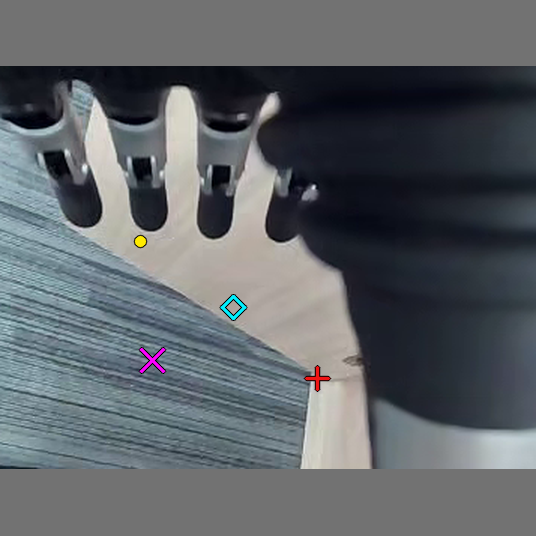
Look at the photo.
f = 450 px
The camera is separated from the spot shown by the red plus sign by 68.7 centimeters.
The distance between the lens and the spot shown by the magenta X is 58.7 centimeters.
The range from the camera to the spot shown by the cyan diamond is 55.4 centimeters.
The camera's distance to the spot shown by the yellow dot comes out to 48.8 centimeters.
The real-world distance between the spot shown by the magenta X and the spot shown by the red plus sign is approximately 25.5 centimeters.
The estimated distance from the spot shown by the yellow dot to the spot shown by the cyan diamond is 14.0 centimeters.
